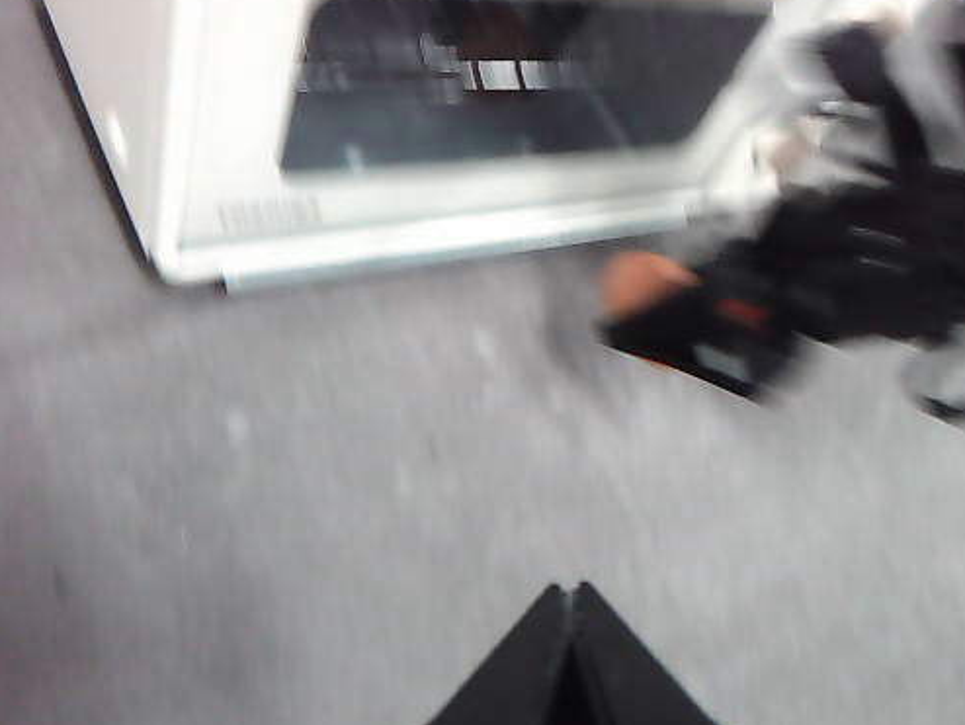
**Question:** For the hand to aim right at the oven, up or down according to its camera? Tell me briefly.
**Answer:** Looks like up.

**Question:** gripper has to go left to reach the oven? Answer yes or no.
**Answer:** Yes

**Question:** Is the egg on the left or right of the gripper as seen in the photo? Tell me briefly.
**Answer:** My answer: right.

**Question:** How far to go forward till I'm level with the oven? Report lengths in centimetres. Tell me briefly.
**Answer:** 21.3 cm forward.

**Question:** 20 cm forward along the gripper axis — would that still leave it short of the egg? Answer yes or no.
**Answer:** Yes

